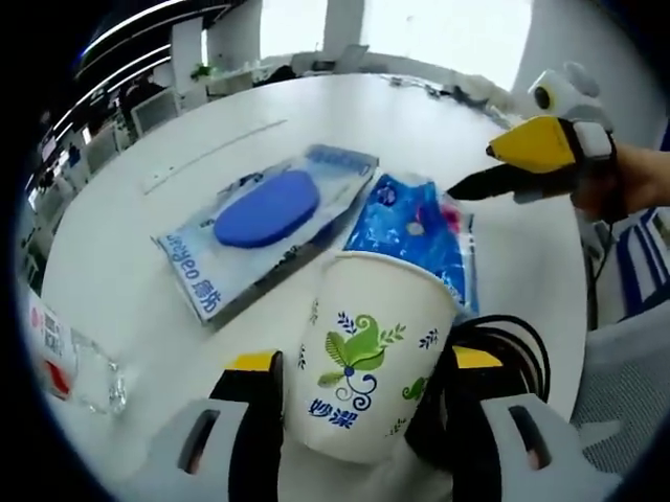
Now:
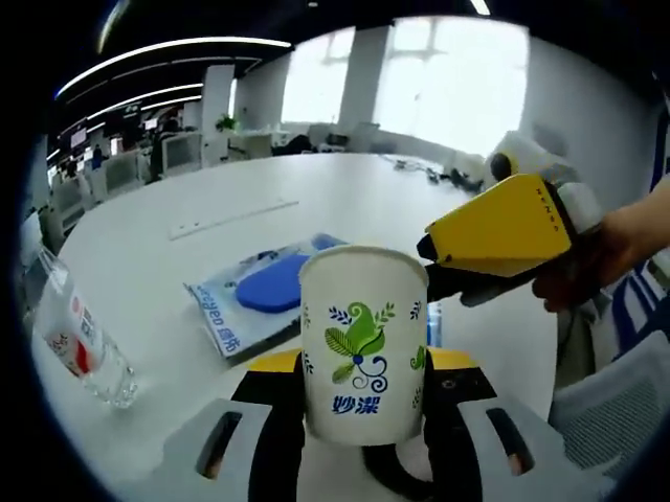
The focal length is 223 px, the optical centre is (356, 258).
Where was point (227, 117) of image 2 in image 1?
[202, 66]
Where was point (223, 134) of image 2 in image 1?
[199, 83]
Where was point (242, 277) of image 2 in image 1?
[221, 210]
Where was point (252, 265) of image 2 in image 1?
[233, 192]
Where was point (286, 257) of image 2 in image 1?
[273, 177]
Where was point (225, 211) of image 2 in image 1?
[202, 147]
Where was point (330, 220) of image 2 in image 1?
[324, 133]
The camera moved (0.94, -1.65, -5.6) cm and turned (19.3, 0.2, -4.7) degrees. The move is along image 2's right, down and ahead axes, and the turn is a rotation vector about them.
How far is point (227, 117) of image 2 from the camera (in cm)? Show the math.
In image 1: (202, 66)
Lens distortion: too large to triangulate
Depth ≈ 252.2 cm
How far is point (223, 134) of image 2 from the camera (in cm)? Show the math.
In image 1: (199, 83)
Lens distortion: too large to triangulate
Depth ≈ 248.9 cm
